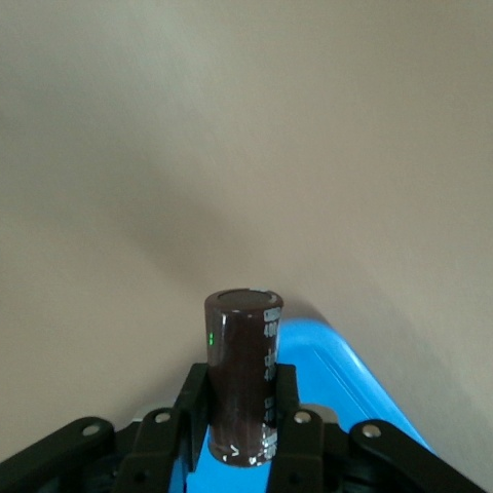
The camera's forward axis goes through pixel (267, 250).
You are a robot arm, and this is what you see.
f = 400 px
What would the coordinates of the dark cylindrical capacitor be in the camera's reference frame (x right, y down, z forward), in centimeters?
[-0.9, 2.3, 13.9]
